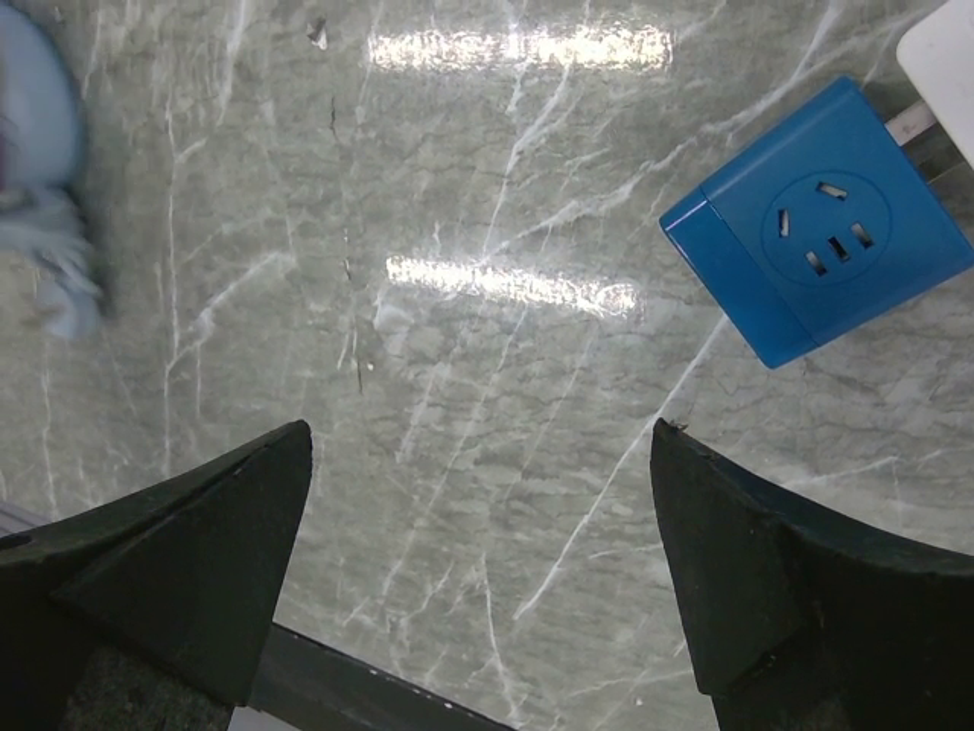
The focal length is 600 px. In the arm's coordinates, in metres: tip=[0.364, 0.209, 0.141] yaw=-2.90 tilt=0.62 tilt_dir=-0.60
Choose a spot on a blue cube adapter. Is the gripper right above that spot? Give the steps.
Blue cube adapter: at (819, 229)
Spot straight below the gripper: (617, 294)
Error right in the image ≈ 0.068 m
Error up in the image ≈ 0.045 m
Image right, in the arm's axes = (cos(yaw), sin(yaw)) = (cos(-2.90), sin(-2.90)) = (-0.971, -0.239)
Image up, in the arm's axes = (-sin(yaw), cos(yaw)) = (0.239, -0.971)
Move = error right × image right + error up × image up = 0.068 × (-0.971, -0.239) + 0.045 × (0.239, -0.971) = (-0.055, -0.060) m
New position = tip + move = (0.364, 0.209) + (-0.055, -0.060) = (0.309, 0.149) m
Length of the move = √((-0.055)² + (-0.060)²) = 0.081 m
Lined up (within 0.02 m)? 0.081 ≥ 0.02, so no
